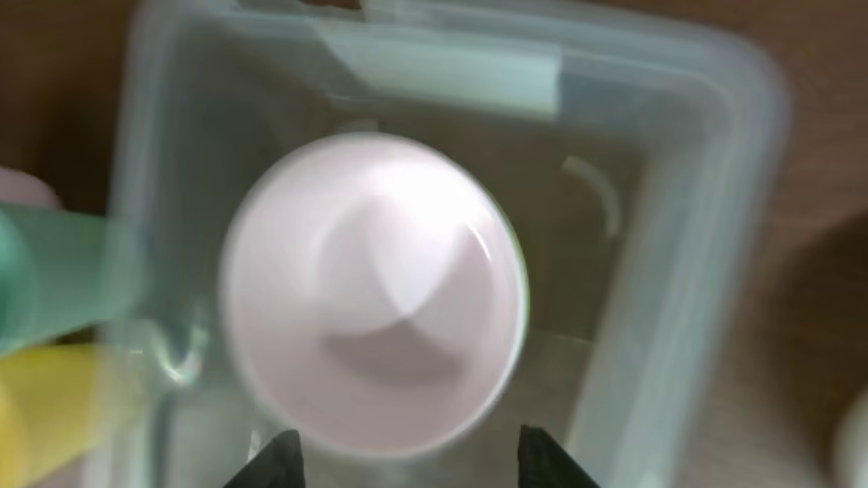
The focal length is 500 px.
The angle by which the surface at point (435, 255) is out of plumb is 77°.
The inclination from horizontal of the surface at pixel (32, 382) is 84°.
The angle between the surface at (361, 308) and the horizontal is 14°.
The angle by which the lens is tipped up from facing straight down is 16°.
